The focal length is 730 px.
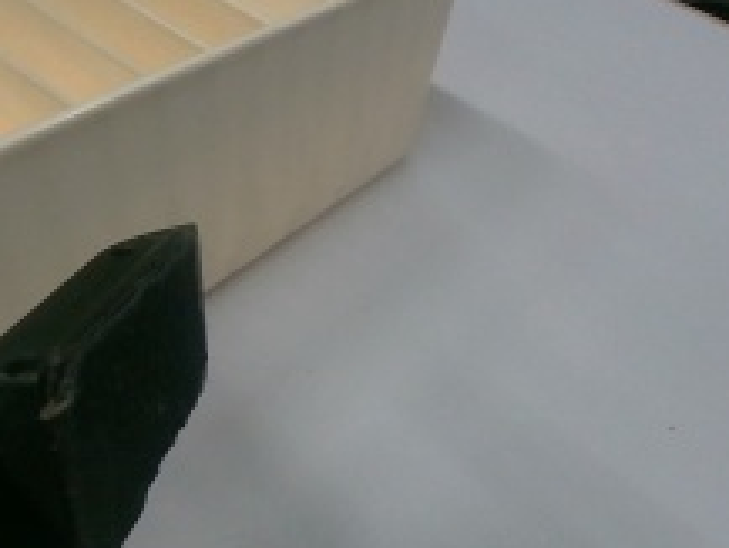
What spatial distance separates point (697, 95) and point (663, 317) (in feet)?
0.556

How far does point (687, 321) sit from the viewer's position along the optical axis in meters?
0.251

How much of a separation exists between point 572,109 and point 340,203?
0.446 ft

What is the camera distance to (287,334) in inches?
9.01

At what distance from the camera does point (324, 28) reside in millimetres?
186

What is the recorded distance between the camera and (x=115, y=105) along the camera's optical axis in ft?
0.486

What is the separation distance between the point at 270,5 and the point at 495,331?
143mm

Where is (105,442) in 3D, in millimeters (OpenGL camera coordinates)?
(-24, -16, -72)

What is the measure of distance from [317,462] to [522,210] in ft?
0.442

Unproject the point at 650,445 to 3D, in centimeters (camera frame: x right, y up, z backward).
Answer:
(8.5, -5.1, -21.4)

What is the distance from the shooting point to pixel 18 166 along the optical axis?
0.140m

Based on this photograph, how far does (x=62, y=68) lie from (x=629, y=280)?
8.07 inches

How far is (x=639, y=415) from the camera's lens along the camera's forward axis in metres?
0.222

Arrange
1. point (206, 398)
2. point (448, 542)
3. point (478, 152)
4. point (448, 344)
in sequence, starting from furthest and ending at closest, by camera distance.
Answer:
point (478, 152) → point (448, 344) → point (206, 398) → point (448, 542)

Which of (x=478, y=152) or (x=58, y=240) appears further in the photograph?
(x=478, y=152)

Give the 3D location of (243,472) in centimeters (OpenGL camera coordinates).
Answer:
(-3.1, -5.2, -19.7)

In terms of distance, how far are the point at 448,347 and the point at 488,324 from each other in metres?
0.018

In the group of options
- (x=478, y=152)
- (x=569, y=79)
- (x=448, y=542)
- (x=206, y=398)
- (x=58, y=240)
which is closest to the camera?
(x=58, y=240)

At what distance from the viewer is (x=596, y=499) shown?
20.1cm

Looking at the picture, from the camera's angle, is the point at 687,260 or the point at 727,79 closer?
the point at 687,260

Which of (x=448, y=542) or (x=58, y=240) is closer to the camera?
(x=58, y=240)

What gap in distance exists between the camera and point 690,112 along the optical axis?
35.0cm

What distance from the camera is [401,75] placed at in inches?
9.32
